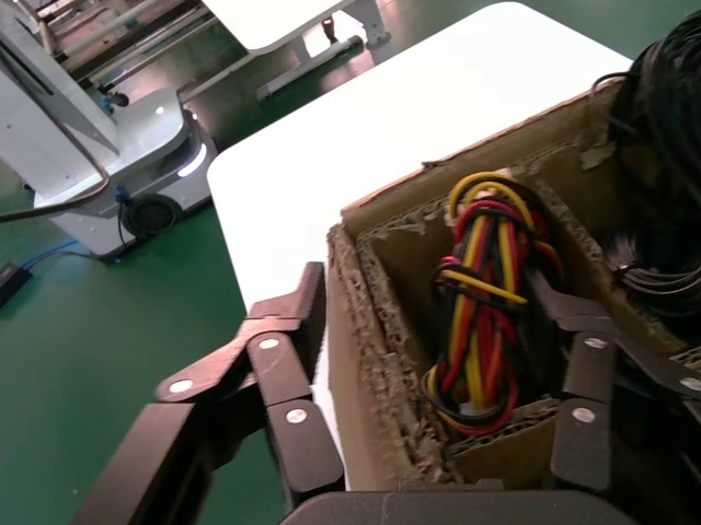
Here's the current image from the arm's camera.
Question: In terms of depth, which comes first from the camera: pixel (181, 74) or pixel (146, 279)?
Answer: It's pixel (146, 279).

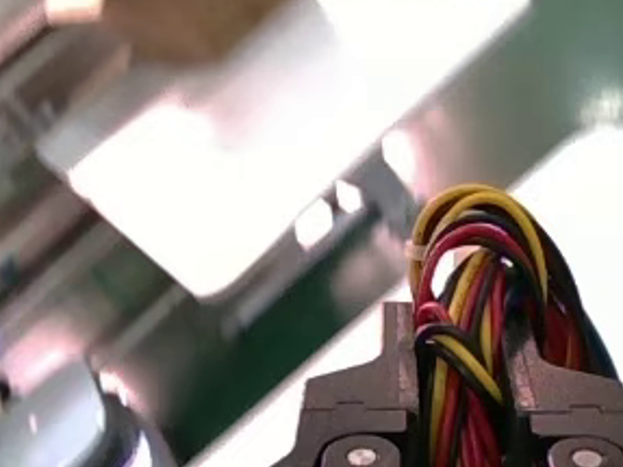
Question: In terms of depth, which comes first from the camera: pixel (168, 452) or pixel (604, 192)?
Answer: It's pixel (604, 192).

